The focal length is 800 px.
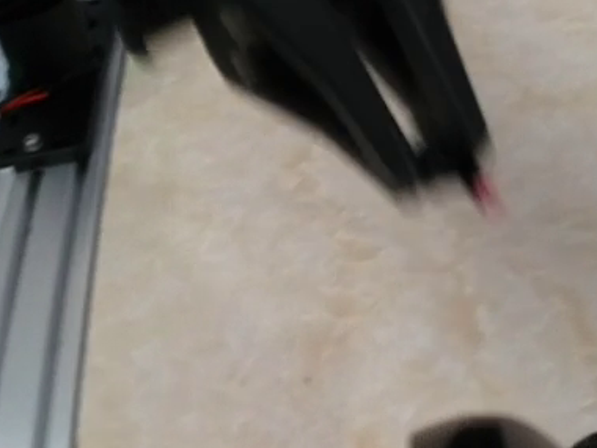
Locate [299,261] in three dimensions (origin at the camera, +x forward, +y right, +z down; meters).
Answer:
(0.406, 0.000, 0.019)

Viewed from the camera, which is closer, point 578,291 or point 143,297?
point 578,291

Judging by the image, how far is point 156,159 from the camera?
485 mm

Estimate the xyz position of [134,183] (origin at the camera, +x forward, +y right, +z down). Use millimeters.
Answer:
(472, -97, -24)

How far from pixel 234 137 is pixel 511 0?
0.764ft

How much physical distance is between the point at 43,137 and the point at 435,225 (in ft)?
0.842

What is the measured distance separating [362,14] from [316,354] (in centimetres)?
18.5

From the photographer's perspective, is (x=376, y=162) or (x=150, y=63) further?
(x=150, y=63)

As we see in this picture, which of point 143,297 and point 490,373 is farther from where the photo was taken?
point 143,297

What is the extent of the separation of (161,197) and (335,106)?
0.937ft

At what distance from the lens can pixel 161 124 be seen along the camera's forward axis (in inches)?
20.09

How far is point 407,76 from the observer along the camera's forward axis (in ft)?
0.674

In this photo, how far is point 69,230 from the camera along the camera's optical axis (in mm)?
451

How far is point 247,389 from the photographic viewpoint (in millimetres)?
355

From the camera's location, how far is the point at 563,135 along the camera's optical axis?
1.464 feet

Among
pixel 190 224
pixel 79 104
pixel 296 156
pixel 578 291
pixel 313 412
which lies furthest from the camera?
pixel 79 104

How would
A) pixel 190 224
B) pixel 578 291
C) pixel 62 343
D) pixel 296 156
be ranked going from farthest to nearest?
1. pixel 296 156
2. pixel 190 224
3. pixel 62 343
4. pixel 578 291

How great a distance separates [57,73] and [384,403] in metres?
0.332

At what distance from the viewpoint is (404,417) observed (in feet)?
1.088

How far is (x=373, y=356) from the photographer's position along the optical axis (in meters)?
0.357

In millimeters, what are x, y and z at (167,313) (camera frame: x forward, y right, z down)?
(394, -65, 44)

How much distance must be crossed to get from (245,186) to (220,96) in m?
0.095

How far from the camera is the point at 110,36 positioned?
23.00 inches
